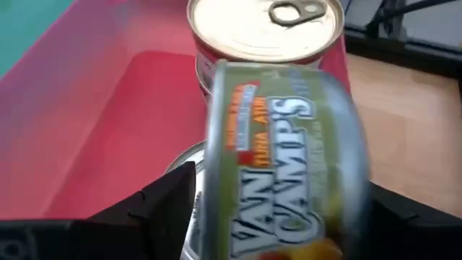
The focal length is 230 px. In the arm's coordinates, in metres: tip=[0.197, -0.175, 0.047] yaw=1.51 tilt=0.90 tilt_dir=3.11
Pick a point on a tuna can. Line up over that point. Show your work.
Tuna can: at (284, 159)
Spot straight below the gripper: (254, 170)
Offset right in the image ~ 0.006 m
Offset up in the image ~ -0.014 m (measured parallel to the ground, though from here the point appears above the landing spot)
Image right, in the arm's axes = (cos(yaw), sin(yaw)) = (cos(1.51), sin(1.51)) = (0.061, 0.998)
Image up, in the arm's axes = (-sin(yaw), cos(yaw)) = (-0.998, 0.061)
Move = offset right * image right + offset up * image up = 0.006 * (0.061, 0.998) + (-0.014) * (-0.998, 0.061) = (0.014, 0.005) m
Target = tip + move = (0.197, -0.175) + (0.014, 0.005) = (0.211, -0.170) m
Length of the move = sqrt(0.014**2 + 0.005**2) = 0.015 m
Lined up already (within 0.02 m)? 0.015 < 0.02, so yes
